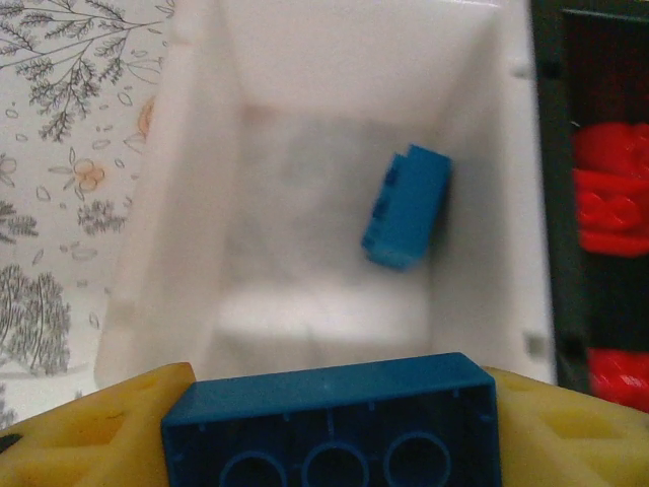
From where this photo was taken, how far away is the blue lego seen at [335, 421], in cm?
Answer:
about 6.7 cm
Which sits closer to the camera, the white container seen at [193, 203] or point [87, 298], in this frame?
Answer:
the white container seen at [193, 203]
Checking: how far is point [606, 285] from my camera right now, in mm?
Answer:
about 190 mm
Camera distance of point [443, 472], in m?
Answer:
about 0.067 m
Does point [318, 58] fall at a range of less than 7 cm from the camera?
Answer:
nope
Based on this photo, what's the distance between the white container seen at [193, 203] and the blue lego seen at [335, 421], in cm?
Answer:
about 10.3 cm
